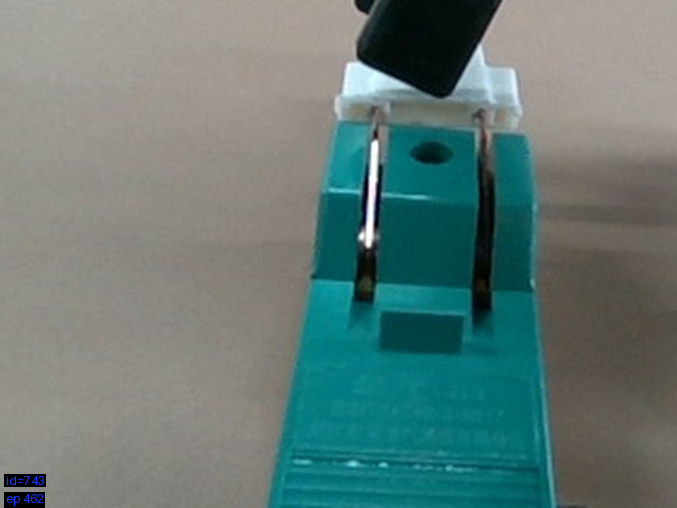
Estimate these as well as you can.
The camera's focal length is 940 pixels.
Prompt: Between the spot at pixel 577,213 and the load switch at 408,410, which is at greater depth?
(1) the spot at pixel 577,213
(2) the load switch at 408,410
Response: (1) the spot at pixel 577,213

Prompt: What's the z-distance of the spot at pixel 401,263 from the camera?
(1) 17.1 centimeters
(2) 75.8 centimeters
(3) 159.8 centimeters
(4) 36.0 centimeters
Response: (1) 17.1 centimeters

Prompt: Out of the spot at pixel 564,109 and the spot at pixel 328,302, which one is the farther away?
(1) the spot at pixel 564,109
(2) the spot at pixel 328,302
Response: (1) the spot at pixel 564,109

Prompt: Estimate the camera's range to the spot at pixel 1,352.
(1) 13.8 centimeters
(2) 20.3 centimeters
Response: (2) 20.3 centimeters

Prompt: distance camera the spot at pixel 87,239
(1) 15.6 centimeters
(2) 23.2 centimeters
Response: (2) 23.2 centimeters

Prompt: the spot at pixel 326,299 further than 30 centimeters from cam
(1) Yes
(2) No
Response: (2) No

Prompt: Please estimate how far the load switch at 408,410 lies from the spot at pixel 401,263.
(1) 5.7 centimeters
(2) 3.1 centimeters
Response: (2) 3.1 centimeters

